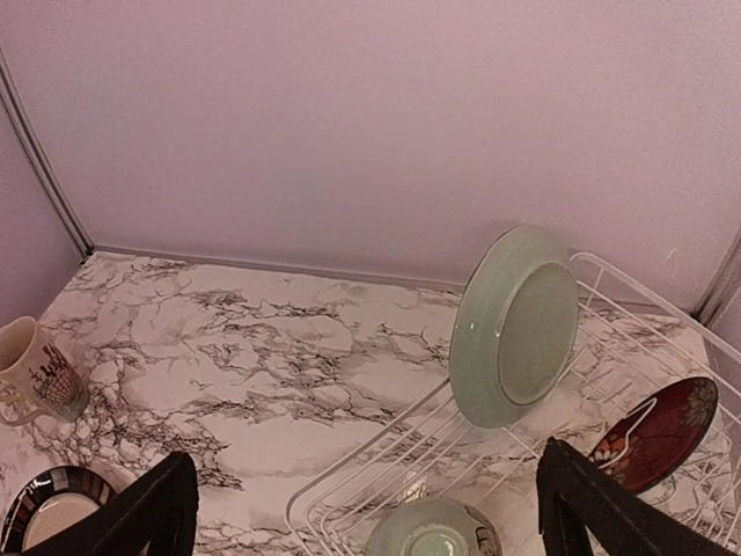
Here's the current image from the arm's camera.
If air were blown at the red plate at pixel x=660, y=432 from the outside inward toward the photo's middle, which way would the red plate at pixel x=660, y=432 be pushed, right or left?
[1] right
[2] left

2

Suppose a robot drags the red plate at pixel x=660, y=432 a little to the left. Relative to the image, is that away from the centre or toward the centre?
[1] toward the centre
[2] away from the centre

1

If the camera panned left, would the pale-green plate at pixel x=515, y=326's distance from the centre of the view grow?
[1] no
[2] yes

2

